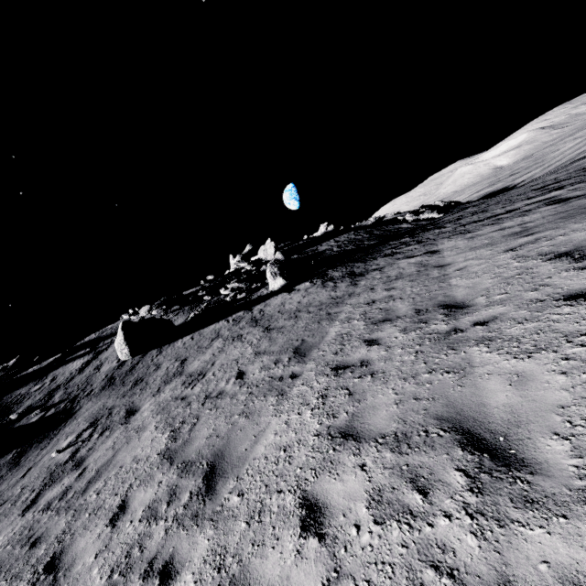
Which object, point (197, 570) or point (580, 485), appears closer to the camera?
point (580, 485)

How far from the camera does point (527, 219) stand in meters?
10.5

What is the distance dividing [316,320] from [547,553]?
29.3ft

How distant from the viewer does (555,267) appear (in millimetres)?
5559

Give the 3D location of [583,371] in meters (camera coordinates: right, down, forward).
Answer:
(3.00, 0.81, 3.03)

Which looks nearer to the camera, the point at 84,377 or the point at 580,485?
the point at 580,485

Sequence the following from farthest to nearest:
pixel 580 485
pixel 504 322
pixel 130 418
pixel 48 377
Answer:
pixel 48 377, pixel 130 418, pixel 504 322, pixel 580 485

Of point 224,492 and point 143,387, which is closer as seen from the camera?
point 224,492

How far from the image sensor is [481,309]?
5.60m

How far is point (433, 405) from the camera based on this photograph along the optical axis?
12.4 ft

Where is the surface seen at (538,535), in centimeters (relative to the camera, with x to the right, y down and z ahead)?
(168, 166, 200)

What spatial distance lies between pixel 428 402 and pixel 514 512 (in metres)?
1.68

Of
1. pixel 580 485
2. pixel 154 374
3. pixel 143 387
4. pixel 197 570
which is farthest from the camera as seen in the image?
pixel 154 374

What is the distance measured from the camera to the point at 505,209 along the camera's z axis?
14.6 metres

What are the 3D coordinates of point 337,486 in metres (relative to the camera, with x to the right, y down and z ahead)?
(0.51, 2.22, 3.36)

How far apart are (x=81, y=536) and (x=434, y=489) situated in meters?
5.99

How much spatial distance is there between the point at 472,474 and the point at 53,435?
13.8 metres

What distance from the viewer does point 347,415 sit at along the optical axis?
4.51 metres

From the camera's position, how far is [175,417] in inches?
312

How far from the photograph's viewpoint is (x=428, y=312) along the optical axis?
6.73m

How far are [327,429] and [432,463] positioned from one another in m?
1.77

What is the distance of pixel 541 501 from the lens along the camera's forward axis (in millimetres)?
2182

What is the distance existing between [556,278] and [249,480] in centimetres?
615
